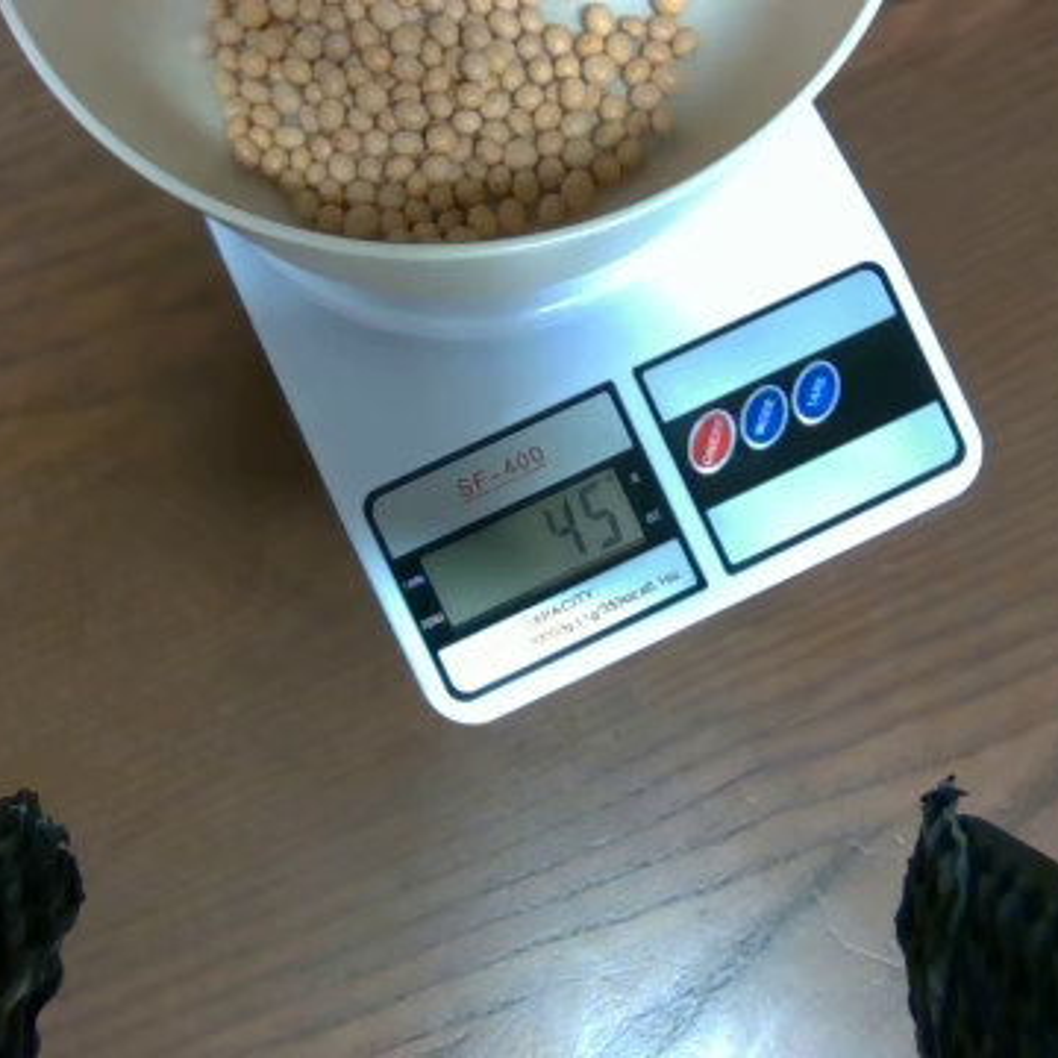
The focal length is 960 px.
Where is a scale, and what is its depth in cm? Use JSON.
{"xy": [609, 451], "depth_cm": 23.3}
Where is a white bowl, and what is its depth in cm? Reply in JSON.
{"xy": [113, 48], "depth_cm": 19.4}
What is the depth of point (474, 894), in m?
0.239
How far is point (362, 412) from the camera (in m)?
0.231
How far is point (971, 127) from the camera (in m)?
0.263
